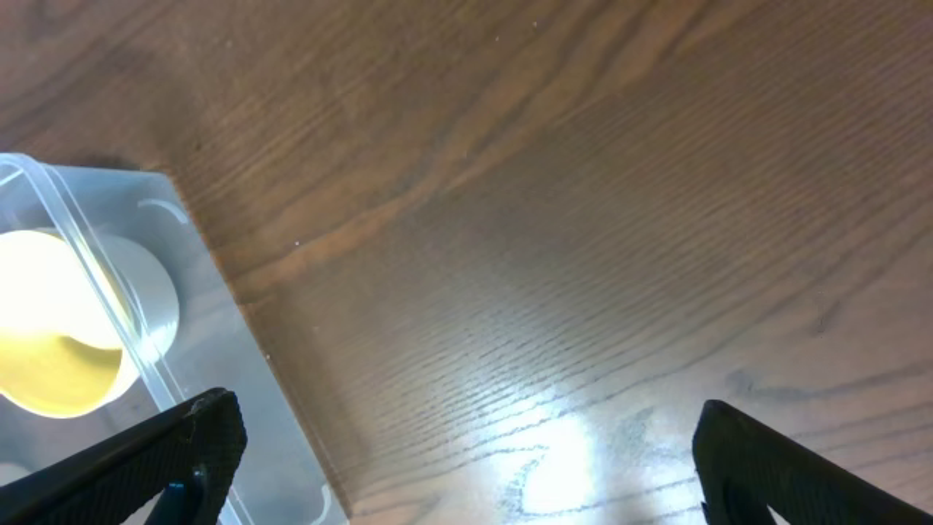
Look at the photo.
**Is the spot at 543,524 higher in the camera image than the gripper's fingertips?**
No.

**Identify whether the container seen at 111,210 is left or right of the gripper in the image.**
Left.

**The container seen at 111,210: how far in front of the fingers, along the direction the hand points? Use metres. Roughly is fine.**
0.19m.

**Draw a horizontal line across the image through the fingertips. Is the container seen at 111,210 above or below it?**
Above.

